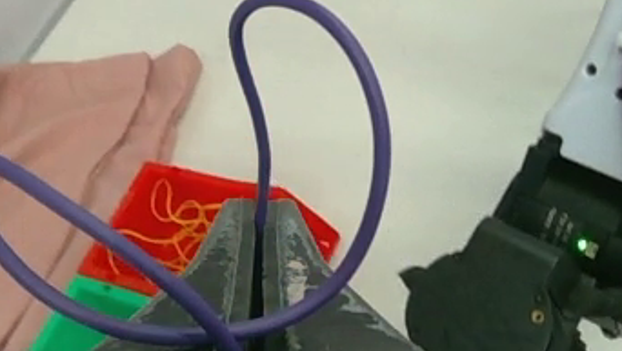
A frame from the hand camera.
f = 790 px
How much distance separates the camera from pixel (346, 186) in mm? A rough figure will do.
737

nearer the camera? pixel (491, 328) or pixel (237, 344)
pixel (237, 344)

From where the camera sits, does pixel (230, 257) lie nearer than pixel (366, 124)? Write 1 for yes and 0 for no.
1

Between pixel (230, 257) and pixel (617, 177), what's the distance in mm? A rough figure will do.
291

